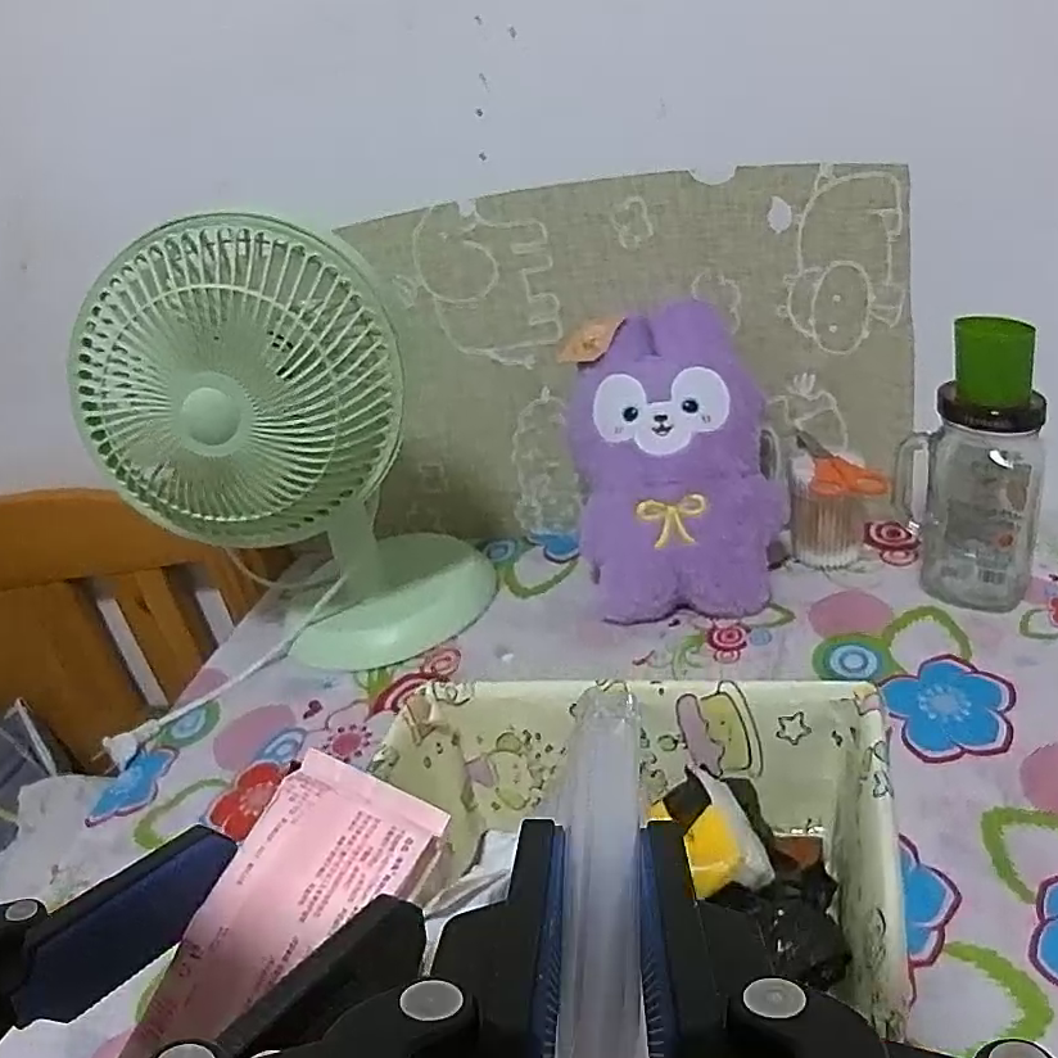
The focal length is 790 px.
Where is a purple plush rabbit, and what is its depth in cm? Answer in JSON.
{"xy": [683, 518], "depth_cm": 49.8}
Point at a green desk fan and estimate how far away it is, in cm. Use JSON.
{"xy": [234, 367], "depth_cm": 37.8}
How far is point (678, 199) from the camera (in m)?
0.497
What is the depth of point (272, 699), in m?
0.527
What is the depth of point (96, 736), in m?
0.897
